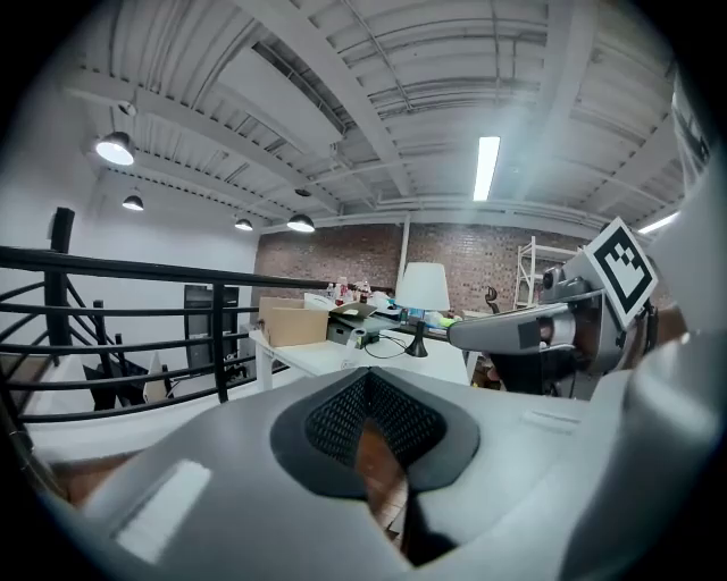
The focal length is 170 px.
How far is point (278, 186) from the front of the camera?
341.5cm

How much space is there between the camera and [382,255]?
3592mm

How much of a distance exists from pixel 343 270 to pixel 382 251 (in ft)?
3.402

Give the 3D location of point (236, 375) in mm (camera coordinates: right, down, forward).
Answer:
(-4198, 3012, 4531)

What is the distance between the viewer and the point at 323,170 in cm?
278.7

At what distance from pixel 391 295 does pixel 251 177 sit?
3961 mm

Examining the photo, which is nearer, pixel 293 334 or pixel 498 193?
pixel 293 334

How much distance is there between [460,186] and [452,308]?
7.288 ft

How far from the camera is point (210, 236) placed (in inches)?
162.61

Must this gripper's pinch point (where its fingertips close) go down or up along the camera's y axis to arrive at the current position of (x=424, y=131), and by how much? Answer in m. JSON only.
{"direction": "up", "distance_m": 1.971}

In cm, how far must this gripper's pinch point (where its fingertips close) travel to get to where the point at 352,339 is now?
32.0

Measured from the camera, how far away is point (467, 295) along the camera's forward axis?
9.174 ft

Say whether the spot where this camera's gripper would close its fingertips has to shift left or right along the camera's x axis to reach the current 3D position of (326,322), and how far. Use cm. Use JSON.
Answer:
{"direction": "left", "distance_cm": 15.5}

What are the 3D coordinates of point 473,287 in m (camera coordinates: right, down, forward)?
(1.945, 0.057, 2.750)

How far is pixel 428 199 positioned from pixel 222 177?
4.414 m

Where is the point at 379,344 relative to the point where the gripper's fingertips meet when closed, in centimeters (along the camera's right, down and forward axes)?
(6.4, 21.2, 62.2)

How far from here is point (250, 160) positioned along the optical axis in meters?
2.009

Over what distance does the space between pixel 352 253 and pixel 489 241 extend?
2.815m

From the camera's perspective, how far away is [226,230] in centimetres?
455.3

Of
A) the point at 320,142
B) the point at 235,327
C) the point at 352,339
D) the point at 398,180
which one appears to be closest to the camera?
the point at 352,339

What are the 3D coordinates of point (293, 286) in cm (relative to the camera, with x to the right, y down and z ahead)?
(-55.8, 1.6, 131.2)

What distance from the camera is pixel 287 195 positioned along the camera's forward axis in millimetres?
3848

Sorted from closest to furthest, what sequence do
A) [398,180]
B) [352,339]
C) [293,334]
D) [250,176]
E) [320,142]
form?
[352,339] → [293,334] → [320,142] → [398,180] → [250,176]

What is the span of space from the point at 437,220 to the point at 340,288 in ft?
8.521

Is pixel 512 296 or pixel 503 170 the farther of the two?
pixel 512 296

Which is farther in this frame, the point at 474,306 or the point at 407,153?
the point at 474,306

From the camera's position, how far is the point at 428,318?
4.133ft
